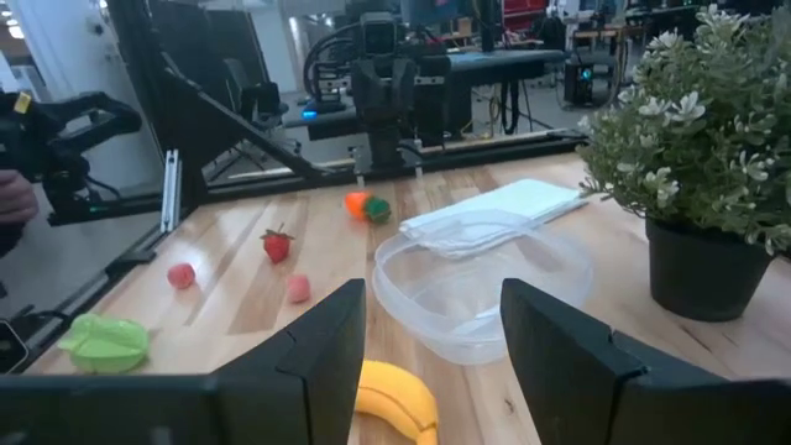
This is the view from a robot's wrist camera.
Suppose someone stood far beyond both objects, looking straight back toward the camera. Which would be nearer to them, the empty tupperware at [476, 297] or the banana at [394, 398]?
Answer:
the empty tupperware
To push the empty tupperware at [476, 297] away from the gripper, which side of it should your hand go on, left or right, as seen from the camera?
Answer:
left
